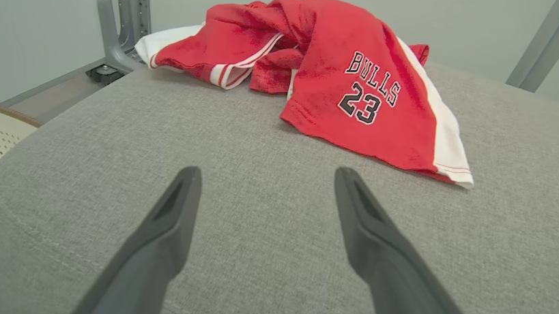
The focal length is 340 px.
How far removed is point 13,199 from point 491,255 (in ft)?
1.064

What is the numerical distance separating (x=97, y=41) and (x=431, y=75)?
0.834m

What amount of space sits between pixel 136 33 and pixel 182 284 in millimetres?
974

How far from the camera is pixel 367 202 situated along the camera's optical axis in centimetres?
9.0

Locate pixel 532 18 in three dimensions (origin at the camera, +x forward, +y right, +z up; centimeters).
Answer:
(69.3, 51.0, 28.1)

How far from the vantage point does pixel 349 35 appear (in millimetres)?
309

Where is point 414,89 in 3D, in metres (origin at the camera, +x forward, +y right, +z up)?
(0.326, 0.128, 0.064)

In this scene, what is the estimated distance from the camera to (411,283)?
0.226ft

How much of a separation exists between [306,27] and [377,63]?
7.6 cm

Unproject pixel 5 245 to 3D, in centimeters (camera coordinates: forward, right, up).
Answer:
(20.8, -18.5, -6.0)

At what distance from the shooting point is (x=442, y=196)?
0.255 m

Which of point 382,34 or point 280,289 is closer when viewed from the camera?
point 280,289

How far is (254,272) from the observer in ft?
0.642

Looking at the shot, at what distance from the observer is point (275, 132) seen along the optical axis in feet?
0.922

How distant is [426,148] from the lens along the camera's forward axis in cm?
28.5

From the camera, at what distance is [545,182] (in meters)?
0.287

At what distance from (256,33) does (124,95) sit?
5.71 inches

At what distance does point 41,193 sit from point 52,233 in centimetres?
3.5

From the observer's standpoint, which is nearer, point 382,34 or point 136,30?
point 382,34

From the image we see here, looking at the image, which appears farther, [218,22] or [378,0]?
[378,0]

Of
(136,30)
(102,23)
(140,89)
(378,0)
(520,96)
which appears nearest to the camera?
(140,89)

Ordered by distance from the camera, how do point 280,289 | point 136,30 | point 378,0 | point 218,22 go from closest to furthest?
point 280,289
point 218,22
point 378,0
point 136,30

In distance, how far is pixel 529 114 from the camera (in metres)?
0.385
